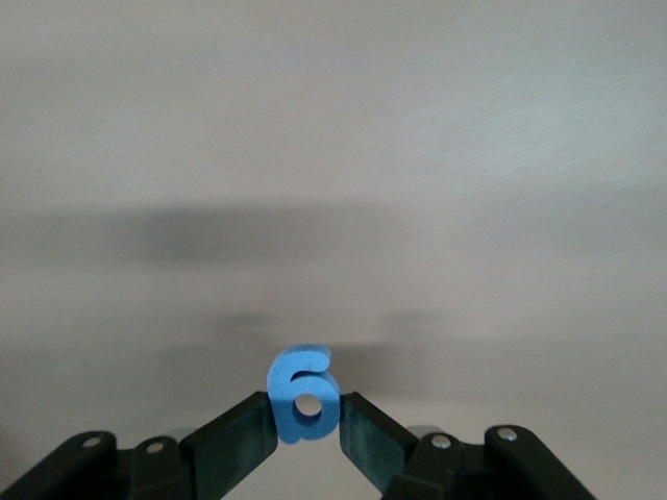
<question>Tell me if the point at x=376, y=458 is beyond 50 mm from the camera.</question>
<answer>yes</answer>
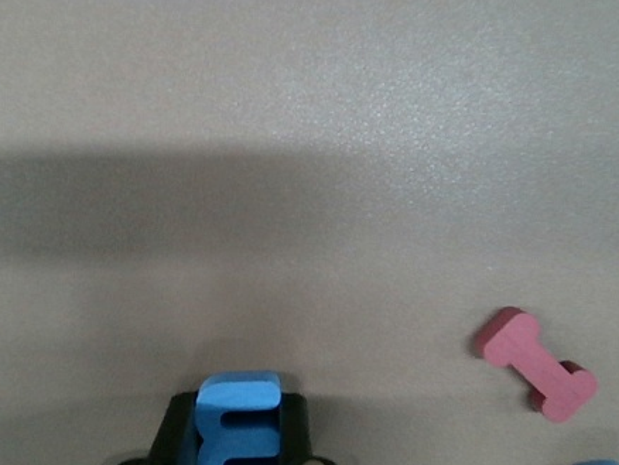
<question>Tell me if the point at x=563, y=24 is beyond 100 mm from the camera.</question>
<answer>yes</answer>
